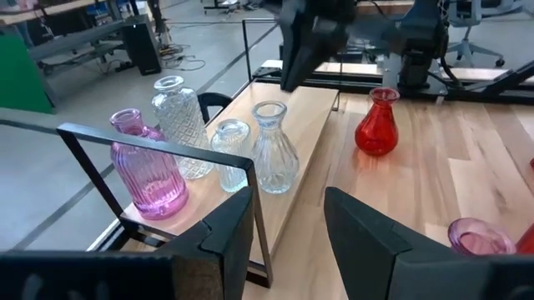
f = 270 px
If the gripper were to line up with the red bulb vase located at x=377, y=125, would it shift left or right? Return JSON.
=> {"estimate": "right"}
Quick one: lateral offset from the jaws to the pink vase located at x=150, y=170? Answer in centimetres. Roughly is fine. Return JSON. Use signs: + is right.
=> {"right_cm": -14}
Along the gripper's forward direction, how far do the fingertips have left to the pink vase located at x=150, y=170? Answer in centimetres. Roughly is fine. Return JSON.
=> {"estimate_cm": 17}
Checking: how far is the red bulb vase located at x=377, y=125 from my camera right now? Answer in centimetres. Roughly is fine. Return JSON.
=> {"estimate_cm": 43}
